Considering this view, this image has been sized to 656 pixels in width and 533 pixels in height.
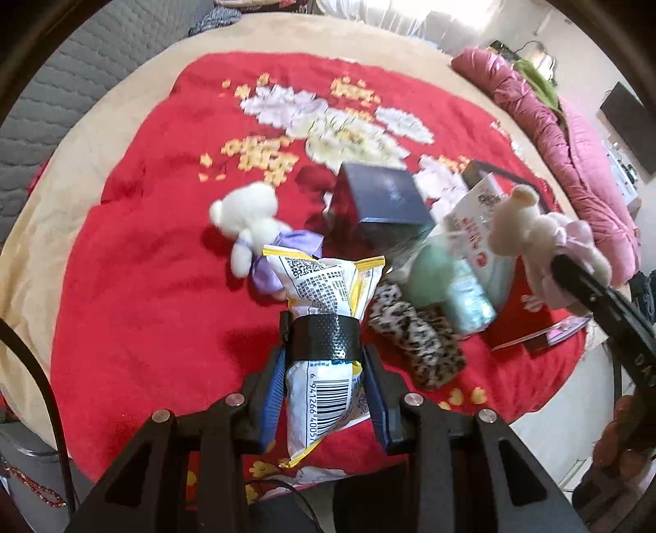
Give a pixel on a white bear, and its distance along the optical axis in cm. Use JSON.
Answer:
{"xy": [250, 226], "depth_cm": 19.0}

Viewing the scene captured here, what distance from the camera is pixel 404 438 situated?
63mm

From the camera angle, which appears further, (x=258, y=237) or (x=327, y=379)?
(x=258, y=237)

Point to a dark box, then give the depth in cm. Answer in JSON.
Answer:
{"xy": [381, 197], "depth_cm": 19.7}

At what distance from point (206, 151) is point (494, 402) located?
43.2cm

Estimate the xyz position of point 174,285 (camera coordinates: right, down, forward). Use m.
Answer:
(-0.129, -0.001, 0.186)

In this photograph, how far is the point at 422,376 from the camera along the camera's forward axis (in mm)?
183

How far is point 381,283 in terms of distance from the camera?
0.745 feet

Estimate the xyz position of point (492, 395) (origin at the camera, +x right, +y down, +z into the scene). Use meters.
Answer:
(0.174, 0.114, 0.203)

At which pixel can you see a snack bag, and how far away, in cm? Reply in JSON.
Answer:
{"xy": [330, 397], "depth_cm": 9.4}

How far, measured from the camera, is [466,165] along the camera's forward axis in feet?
1.156

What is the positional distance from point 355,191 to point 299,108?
0.836 ft

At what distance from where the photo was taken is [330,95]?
1.163 ft

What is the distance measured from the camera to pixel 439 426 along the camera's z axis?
0.062 m

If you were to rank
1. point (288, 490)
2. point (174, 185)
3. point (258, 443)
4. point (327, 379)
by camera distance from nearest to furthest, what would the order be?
1. point (258, 443)
2. point (327, 379)
3. point (288, 490)
4. point (174, 185)

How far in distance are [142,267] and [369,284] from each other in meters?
0.197

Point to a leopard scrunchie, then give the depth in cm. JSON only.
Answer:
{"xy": [414, 332], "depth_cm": 17.1}

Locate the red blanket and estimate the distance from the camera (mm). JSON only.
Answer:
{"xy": [144, 267], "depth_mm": 184}

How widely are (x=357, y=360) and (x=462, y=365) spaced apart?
14.2 centimetres

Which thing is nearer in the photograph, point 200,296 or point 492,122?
point 200,296

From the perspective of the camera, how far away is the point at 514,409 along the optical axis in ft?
0.692

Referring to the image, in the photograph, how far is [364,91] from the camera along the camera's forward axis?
37.9cm
